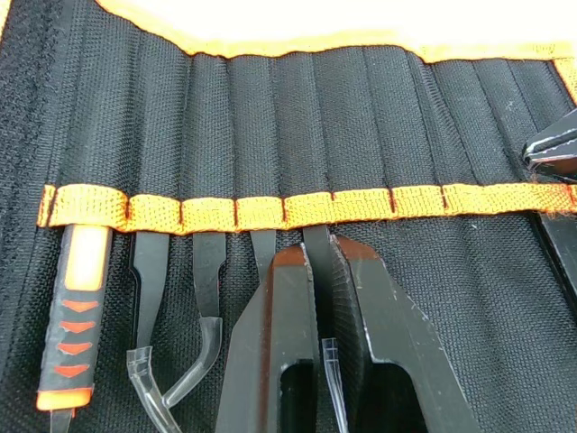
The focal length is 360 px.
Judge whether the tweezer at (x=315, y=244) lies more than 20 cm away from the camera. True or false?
false
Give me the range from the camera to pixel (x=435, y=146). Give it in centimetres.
11.8 cm
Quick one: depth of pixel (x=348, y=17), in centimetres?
13.9 cm
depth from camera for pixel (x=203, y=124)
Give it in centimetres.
11.2 cm
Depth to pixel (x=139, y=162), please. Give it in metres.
0.100 m
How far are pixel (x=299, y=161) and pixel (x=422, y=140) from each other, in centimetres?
4.2 cm
